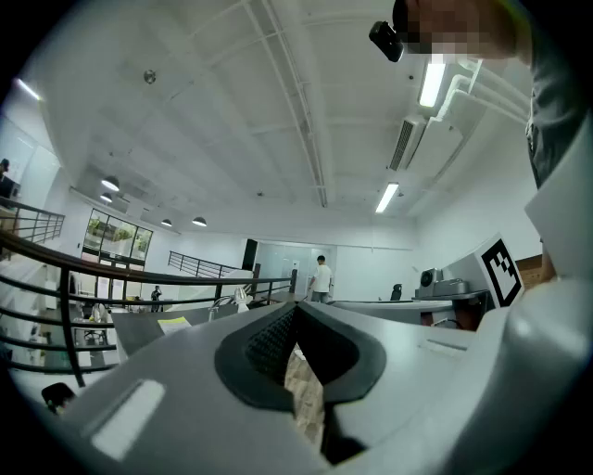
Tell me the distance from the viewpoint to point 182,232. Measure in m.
approximately 5.89 m
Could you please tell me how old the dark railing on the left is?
Can't tell from the photo.
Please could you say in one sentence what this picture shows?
It shows a fisheye view from a gripper-mounted camera inside a white, high-ceilinged room with a dark railing and a few people.
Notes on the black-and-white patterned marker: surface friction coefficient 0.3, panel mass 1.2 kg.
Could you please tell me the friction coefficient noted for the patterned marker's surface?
The noted friction coefficient is 0.3.
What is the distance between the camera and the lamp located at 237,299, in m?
approximately 0.54 m
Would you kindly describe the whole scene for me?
This is a wide fisheye view of a bright, white-walled indoor space with a high ceiling, exposed pipes and several lights. A dark railing curves along the left side, and a dark gripper is in the foreground. A person in a light top stands in the background, while another person with a blurred face leans in at the upper right.
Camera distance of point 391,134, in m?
approximately 1.72 m
